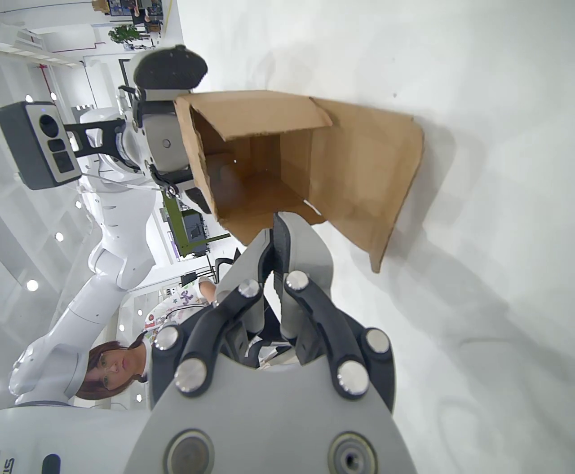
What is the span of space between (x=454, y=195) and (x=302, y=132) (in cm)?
11.2

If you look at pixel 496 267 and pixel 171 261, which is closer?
pixel 496 267

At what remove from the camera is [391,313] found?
136mm

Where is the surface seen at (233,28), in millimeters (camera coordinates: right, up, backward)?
(-56, 213, -228)

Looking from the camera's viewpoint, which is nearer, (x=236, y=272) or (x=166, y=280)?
(x=236, y=272)

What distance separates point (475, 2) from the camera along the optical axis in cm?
6.0

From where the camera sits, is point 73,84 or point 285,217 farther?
point 73,84

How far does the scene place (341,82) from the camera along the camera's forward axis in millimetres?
122

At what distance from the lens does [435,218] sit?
95 millimetres

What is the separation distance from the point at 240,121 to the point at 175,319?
1.006 m

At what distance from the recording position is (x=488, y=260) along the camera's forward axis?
3.10 inches

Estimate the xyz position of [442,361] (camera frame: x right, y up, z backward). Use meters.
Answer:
(0.087, -0.078, -0.109)

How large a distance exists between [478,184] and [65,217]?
6622 millimetres

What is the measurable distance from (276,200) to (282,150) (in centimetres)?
4.5

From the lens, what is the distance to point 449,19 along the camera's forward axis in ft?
0.224

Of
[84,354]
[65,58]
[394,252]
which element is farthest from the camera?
[65,58]

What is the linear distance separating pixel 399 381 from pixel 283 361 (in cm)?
89.5

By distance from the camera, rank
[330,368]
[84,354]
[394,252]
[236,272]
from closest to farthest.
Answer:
[330,368] < [236,272] < [394,252] < [84,354]

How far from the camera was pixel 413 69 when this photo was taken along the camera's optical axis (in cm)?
8.6

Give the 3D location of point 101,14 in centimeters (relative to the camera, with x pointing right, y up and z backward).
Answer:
(-288.5, 324.8, -297.5)

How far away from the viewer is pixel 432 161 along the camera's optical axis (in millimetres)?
89

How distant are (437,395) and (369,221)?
11.5 cm

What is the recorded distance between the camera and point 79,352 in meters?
0.433
